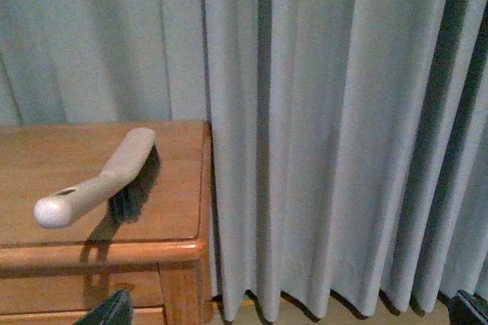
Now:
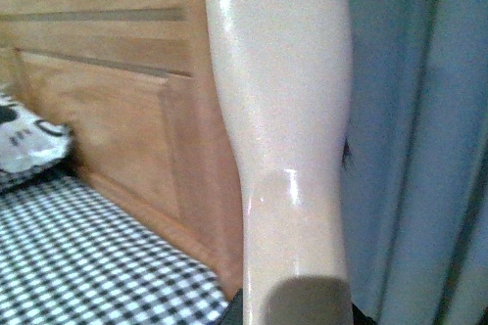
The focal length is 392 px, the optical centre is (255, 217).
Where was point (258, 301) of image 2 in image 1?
moved
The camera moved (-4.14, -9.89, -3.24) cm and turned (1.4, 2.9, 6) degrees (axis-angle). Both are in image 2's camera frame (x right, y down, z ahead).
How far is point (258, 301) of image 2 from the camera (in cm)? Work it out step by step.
Match in image 1: it moved, so can't triangulate
Depth by eye ~ 7.7 cm
